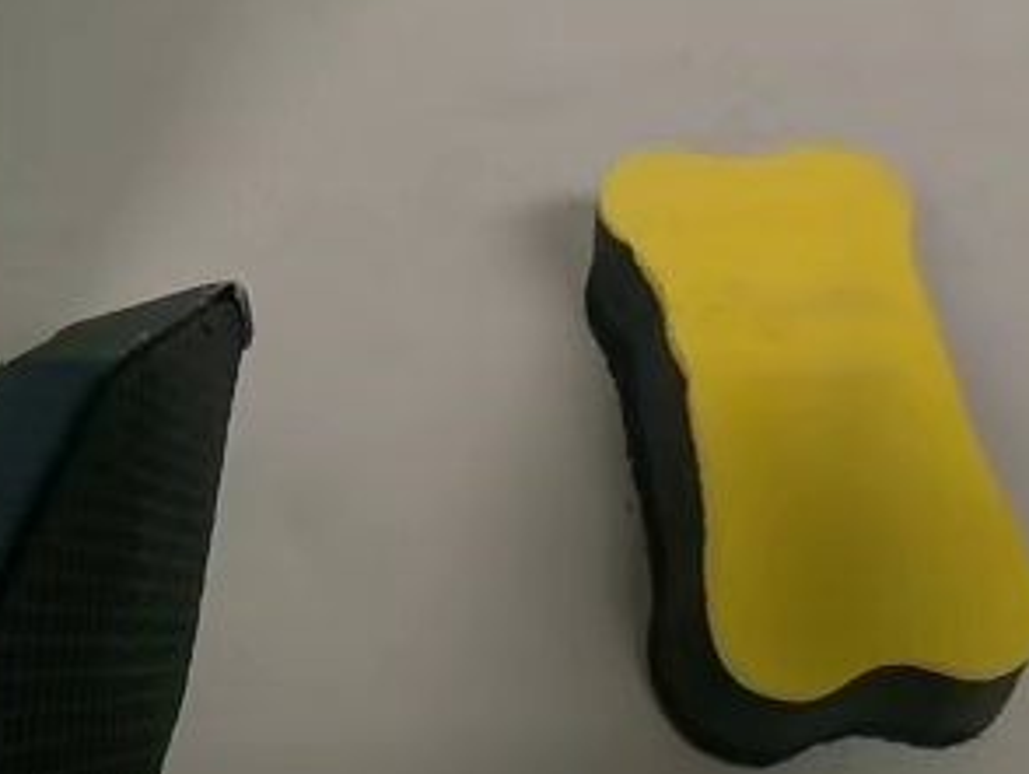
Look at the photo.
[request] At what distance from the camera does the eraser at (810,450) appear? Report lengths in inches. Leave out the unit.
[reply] 5.7
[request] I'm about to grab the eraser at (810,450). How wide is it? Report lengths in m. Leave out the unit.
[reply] 0.037
